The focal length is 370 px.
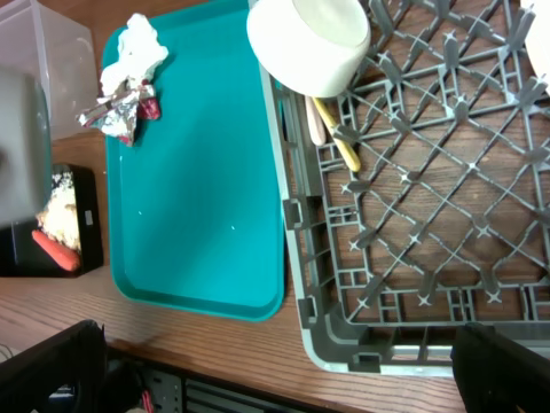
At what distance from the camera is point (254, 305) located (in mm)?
489

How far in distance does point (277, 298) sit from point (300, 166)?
0.176 meters

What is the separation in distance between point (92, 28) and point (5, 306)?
1.900 feet

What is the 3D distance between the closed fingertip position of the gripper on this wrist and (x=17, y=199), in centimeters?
21.3

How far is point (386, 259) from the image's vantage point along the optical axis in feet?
1.326

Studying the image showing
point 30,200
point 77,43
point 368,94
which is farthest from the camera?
point 77,43

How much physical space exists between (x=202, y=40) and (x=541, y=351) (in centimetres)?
50.9

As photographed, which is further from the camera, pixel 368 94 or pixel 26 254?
pixel 26 254

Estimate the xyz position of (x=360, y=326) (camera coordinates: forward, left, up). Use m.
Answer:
(0.415, -0.096, -0.134)

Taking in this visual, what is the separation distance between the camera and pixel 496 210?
1.163 ft

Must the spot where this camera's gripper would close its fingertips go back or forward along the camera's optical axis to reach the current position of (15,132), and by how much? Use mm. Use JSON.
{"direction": "forward", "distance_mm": 121}

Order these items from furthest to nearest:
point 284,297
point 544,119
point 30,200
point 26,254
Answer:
point 26,254 > point 284,297 > point 544,119 > point 30,200

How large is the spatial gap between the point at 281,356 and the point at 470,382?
41.9 centimetres

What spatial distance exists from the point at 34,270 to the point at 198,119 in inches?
18.33

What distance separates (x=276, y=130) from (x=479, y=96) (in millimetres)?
199

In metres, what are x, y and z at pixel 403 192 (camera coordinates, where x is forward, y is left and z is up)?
(0.388, -0.135, 0.015)

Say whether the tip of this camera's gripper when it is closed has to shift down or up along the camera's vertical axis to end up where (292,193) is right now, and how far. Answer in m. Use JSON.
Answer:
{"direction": "up", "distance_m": 0.047}

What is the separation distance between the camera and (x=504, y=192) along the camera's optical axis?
1.136 feet

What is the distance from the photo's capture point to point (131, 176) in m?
0.576

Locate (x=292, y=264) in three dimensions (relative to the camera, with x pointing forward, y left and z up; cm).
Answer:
(35.3, -1.7, -5.5)

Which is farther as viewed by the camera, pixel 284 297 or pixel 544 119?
pixel 284 297

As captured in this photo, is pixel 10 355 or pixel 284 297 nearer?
pixel 284 297

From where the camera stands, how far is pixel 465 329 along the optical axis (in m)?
0.091

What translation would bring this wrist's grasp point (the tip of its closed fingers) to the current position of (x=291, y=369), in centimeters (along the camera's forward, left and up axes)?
(37.6, -2.1, -17.3)

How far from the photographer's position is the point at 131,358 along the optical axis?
0.578m

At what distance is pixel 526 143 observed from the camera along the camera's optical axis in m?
0.339

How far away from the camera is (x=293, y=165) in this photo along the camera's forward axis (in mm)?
371
